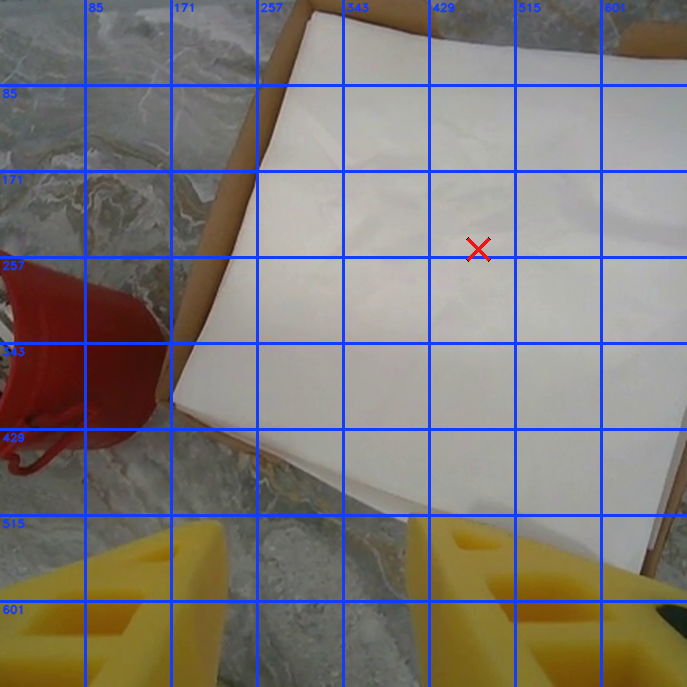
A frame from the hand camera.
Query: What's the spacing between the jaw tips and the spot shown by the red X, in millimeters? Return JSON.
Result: {"answer_mm": 191}
